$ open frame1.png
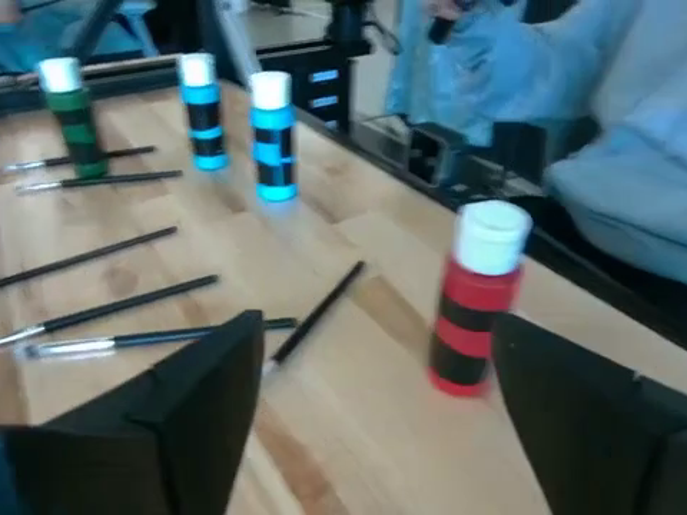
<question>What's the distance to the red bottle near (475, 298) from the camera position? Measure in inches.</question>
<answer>7.8</answer>
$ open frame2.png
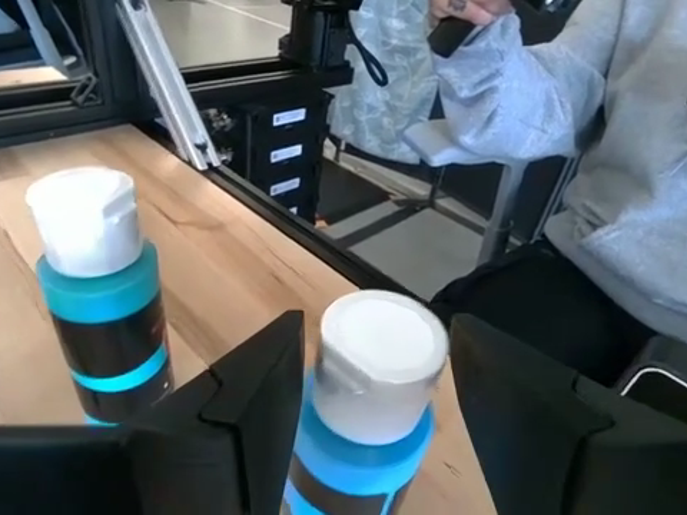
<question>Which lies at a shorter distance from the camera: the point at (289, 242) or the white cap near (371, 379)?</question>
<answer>white cap near (371, 379)</answer>
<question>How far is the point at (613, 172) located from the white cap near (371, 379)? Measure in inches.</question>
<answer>23.1</answer>
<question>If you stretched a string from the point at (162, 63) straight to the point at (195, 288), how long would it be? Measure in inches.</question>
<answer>8.1</answer>
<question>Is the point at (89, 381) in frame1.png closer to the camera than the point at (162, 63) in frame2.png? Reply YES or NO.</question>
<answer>YES</answer>
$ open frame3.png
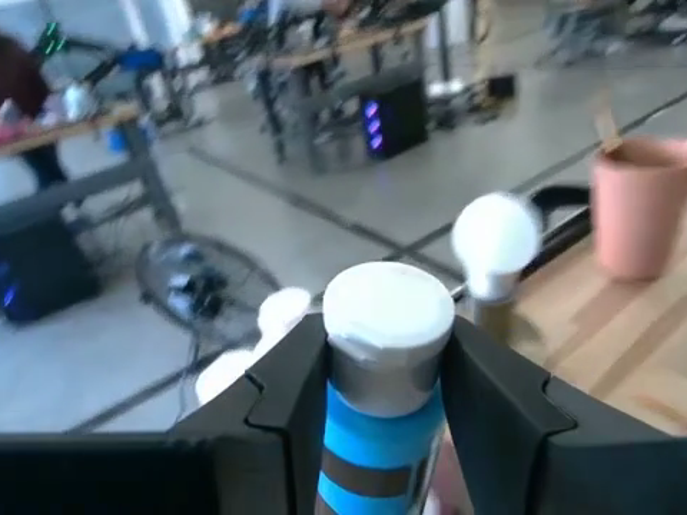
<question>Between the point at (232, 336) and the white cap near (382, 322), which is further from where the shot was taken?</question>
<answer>point at (232, 336)</answer>
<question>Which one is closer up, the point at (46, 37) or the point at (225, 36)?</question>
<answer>point at (46, 37)</answer>
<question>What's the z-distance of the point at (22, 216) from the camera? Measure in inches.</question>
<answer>90.4</answer>
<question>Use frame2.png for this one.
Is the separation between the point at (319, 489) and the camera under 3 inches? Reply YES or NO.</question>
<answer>NO</answer>
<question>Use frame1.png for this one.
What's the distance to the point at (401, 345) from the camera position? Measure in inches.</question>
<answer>10.4</answer>
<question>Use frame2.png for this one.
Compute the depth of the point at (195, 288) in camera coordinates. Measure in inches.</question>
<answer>9.6</answer>
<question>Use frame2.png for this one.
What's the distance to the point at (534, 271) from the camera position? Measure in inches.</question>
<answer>25.8</answer>
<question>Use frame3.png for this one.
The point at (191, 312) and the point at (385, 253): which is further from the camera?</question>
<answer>point at (385, 253)</answer>
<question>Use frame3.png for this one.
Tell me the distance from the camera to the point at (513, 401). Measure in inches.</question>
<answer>2.6</answer>
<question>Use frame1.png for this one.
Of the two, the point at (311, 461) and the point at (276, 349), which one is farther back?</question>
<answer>point at (276, 349)</answer>
